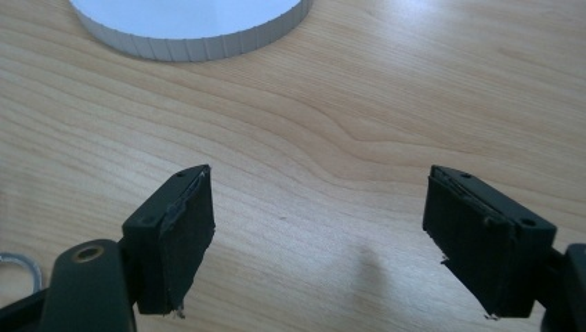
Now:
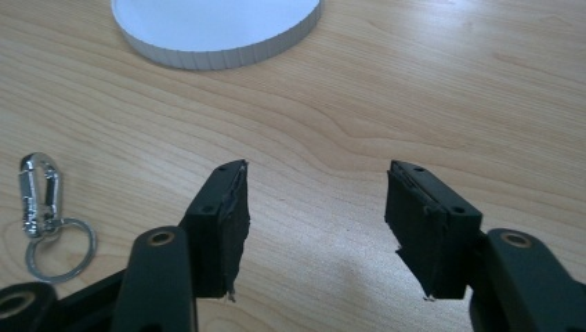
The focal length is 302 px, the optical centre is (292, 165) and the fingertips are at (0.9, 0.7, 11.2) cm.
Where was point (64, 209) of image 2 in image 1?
[2, 240]
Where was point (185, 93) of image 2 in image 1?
[159, 89]
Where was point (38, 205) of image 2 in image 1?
out of view
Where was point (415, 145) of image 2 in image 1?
[428, 150]
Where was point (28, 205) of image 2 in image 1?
out of view
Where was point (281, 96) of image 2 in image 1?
[273, 92]
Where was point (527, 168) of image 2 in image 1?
[548, 173]
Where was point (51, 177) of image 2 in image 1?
out of view
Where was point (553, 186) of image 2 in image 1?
[577, 193]
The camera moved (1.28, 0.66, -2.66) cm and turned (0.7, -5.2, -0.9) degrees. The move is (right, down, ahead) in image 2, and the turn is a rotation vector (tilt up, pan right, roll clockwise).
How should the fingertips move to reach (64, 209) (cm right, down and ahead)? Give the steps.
Match in image 1: (2, 240)
Lens distortion: small
With the camera's turn undone = (2, 240) rotated by (-0.7, 5.2, 0.9) degrees = (49, 234)
Shift in y = 234 − 209 = 25 px
Pixels from centre = 234 − 165 = 69 px
Depth = (focal length × move down − pixels from centre × move ahead) ÷ shift = (302 × 0.66 − 69 × (-2.66)) ÷ 25 = (199.32 − (-183.54)) ÷ 25 = 382.86 ÷ 25 = 15.3 cm
Right of the camera ≈ -11.7 cm
Down from the camera ≈ 2.3 cm
Offset = (right, down, depth) − fingertips = (-11.7, 2.3, 15.3) − (0.9, 0.7, 11.2) = (-12.6, 1.6, 4.1) cm
Is that point where the fingertips would close? no
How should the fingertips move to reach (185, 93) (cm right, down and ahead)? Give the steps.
Match in image 1: (159, 89)
Lens distortion: small
With the camera's turn undone = (159, 89) rotated by (-0.7, 5.2, 0.9) degrees = (192, 94)
Shift in x = 192 − 185 = 7 px, too small to triangulate
Depth by eye ≈ 19.8 cm
Right of the camera = (x − centre x) × depth ÷ focal length = (185 − 292) × 19.8 ÷ 302 = -7.0 cm
Down from the camera = (y − centre y) × depth ÷ focal length = (93 − 165) × 19.8 ÷ 302 = -4.7 cm
Offset = (right, down, depth) − fingertips = (-7.0, -4.7, 19.8) − (0.9, 0.7, 11.2) = (-7.9, -5.4, 8.6) cm
Is that point where the fingertips would close? no
